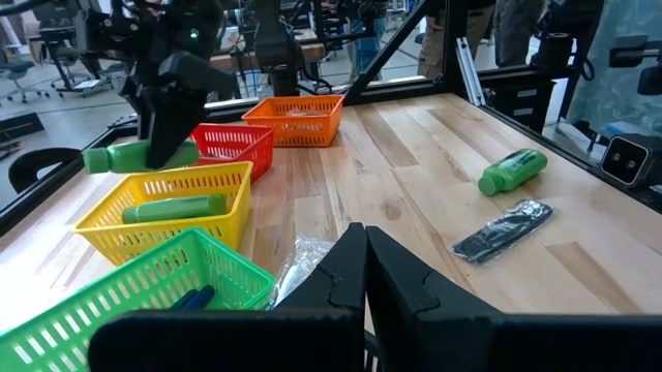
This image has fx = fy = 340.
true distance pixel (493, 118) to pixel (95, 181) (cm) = 78.8
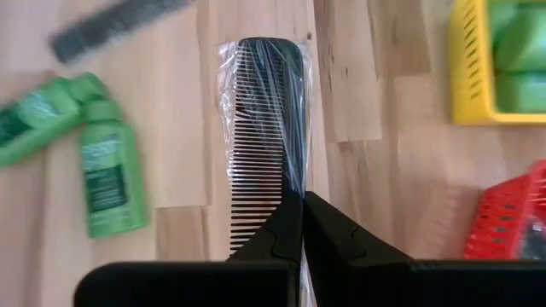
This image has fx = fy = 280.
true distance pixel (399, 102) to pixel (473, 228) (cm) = 10.8
